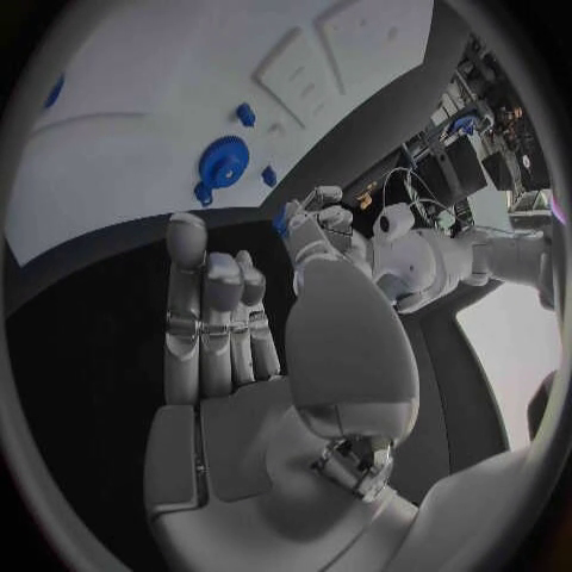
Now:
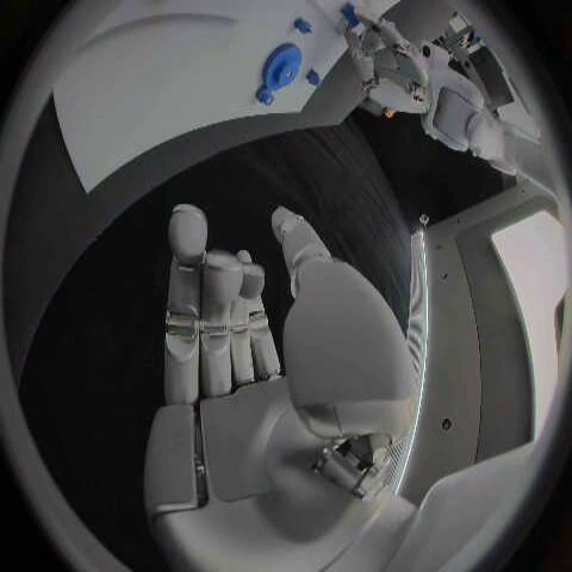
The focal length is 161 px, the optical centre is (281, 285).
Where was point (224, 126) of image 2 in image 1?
[161, 218]
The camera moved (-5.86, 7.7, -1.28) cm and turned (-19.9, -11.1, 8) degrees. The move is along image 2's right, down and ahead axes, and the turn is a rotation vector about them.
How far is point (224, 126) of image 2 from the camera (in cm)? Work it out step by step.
In image 1: (161, 218)
Lens distortion: too large to triangulate
Depth by eye ≈ 18.8 cm
